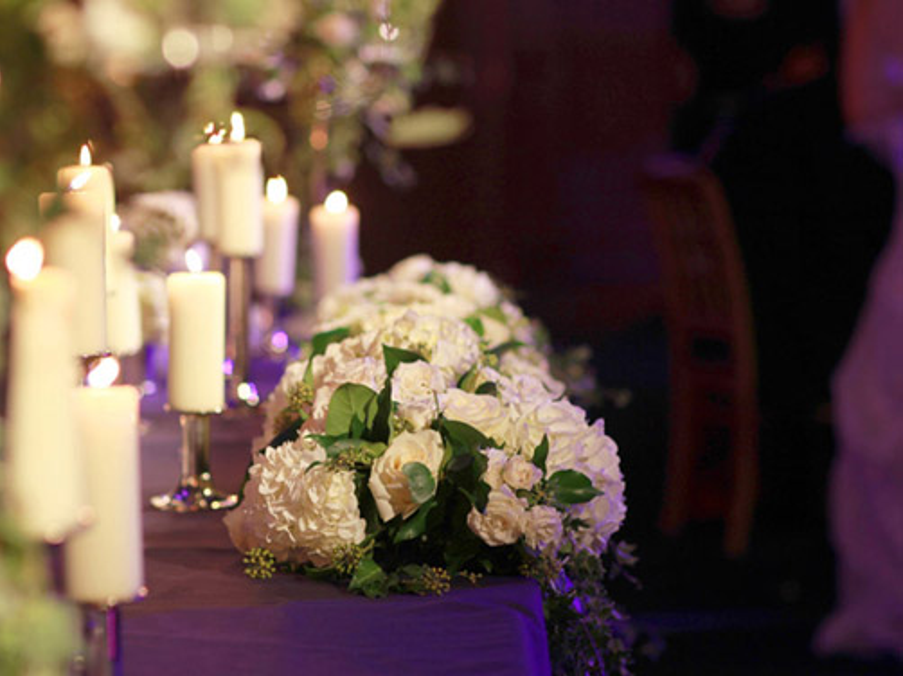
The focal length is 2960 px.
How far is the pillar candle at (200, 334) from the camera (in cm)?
288.5
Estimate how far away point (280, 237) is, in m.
3.759
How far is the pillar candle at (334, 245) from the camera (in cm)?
383.5
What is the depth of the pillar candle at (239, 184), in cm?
332.7
